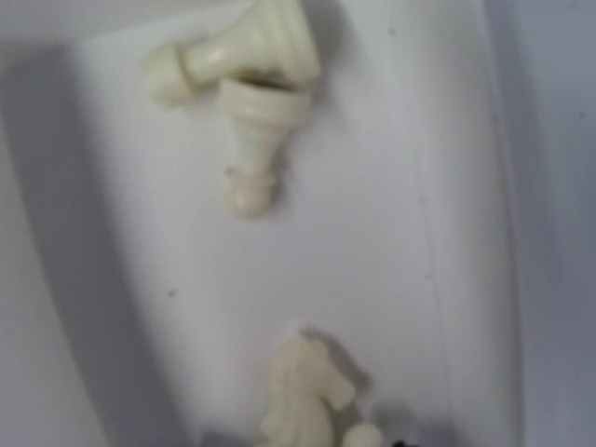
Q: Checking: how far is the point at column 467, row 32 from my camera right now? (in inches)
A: Roughly 3.4 in.
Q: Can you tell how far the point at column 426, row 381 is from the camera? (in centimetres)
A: About 9.6 cm.
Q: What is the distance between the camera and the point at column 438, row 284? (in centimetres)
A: Somewhere near 9.3 cm.
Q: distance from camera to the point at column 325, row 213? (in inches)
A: That's 3.5 in.
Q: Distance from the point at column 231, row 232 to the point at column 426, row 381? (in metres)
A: Estimated: 0.052 m.
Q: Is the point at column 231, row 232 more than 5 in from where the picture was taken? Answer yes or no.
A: no
